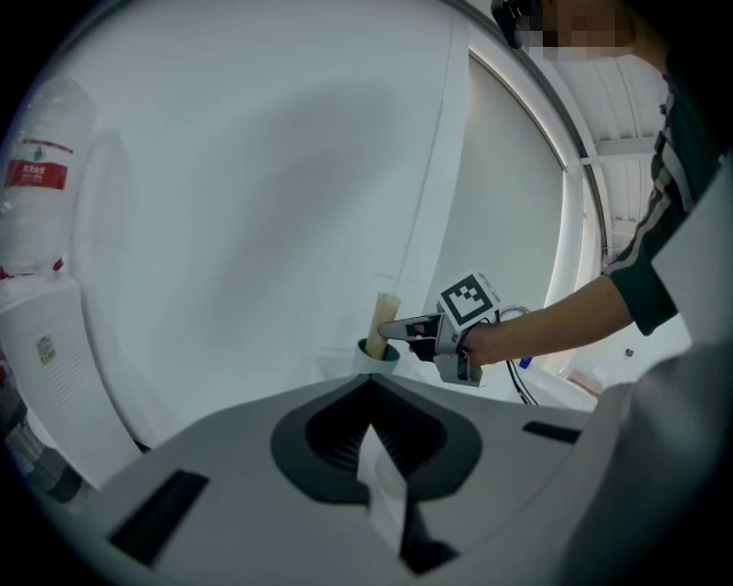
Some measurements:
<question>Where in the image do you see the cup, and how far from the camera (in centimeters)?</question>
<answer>(373, 365), 26.2cm</answer>
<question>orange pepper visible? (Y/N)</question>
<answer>N</answer>
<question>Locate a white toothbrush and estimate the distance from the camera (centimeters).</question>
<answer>not in frame</answer>
